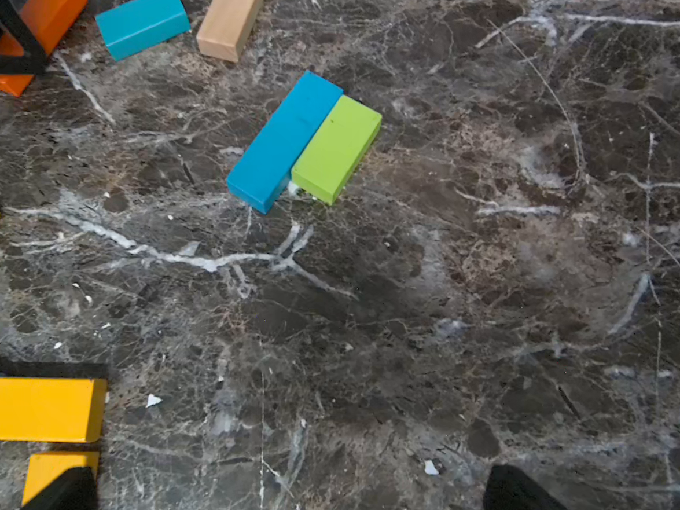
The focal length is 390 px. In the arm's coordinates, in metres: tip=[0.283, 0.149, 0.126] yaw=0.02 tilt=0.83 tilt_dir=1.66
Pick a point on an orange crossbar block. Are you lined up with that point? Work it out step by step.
Orange crossbar block: pixel (57, 3)
Going straight down, the gripper lands at: (302, 451)
Error right in the image ≈ -0.177 m
Error up in the image ≈ 0.277 m
Image right, in the arm's axes = (cos(yaw), sin(yaw)) = (cos(0.02), sin(0.02)) = (1.000, 0.020)
Image up, in the arm's axes = (-sin(yaw), cos(yaw)) = (-0.020, 1.000)
Move = error right × image right + error up × image up = -0.177 × (1.000, 0.020) + 0.277 × (-0.020, 1.000) = (-0.183, 0.273) m
Target = tip + move = (0.283, 0.149) + (-0.183, 0.273) = (0.100, 0.422) m
Distance to move = √((-0.183)² + 0.273²) = 0.329 m
Lined up (within 0.02 m)? 0.329 ≥ 0.02, so no
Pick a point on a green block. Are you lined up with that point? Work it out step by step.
Green block: pixel (338, 145)
Going straight down, the gripper lands at: (302, 451)
Error right in the image ≈ 0.023 m
Error up in the image ≈ 0.162 m
Image right, in the arm's axes = (cos(yaw), sin(yaw)) = (cos(0.02), sin(0.02)) = (1.000, 0.020)
Image up, in the arm's axes = (-sin(yaw), cos(yaw)) = (-0.020, 1.000)
Move = error right × image right + error up × image up = 0.023 × (1.000, 0.020) + 0.162 × (-0.020, 1.000) = (0.020, 0.162) m
Target = tip + move = (0.283, 0.149) + (0.020, 0.162) = (0.303, 0.311) m
Distance to move = √(0.020² + 0.162²) = 0.163 m
Lined up (within 0.02 m)? 0.163 ≥ 0.02, so no
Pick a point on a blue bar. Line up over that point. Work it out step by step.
Blue bar: pixel (257, 182)
Going straight down, the gripper lands at: (302, 451)
Error right in the image ≈ -0.025 m
Error up in the image ≈ 0.139 m
Image right, in the arm's axes = (cos(yaw), sin(yaw)) = (cos(0.02), sin(0.02)) = (1.000, 0.020)
Image up, in the arm's axes = (-sin(yaw), cos(yaw)) = (-0.020, 1.000)
Move = error right × image right + error up × image up = -0.025 × (1.000, 0.020) + 0.139 × (-0.020, 1.000) = (-0.028, 0.139) m
Target = tip + move = (0.283, 0.149) + (-0.028, 0.139) = (0.255, 0.288) m
Distance to move = √((-0.028)² + 0.139²) = 0.142 m
Lined up already (within 0.02 m)? 0.142 ≥ 0.02, so no
